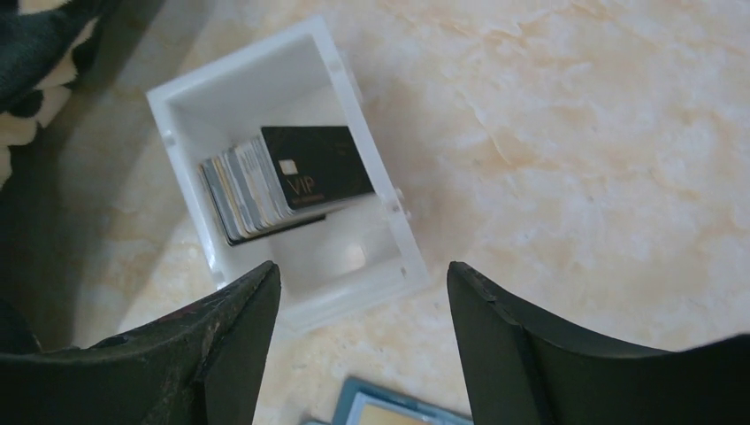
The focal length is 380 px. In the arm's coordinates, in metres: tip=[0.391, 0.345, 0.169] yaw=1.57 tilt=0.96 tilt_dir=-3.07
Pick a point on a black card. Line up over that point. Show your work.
Black card: pixel (318, 167)
Where the gripper would land: (386, 257)
Gap right in the image ≈ -0.041 m
Gap up in the image ≈ 0.060 m
Image right, in the arm's axes = (cos(yaw), sin(yaw)) = (cos(1.57), sin(1.57)) = (0.001, 1.000)
Image up, in the arm's axes = (-sin(yaw), cos(yaw)) = (-1.000, 0.001)
Move = gap right × image right + gap up × image up = -0.041 × (0.001, 1.000) + 0.060 × (-1.000, 0.001) = (-0.060, -0.041) m
Goal = tip + move = (0.391, 0.345) + (-0.060, -0.041) = (0.331, 0.304) m
Length of the move = √((-0.060)² + (-0.041)²) = 0.073 m
Already lined up (within 0.02 m)? 0.073 ≥ 0.02, so no
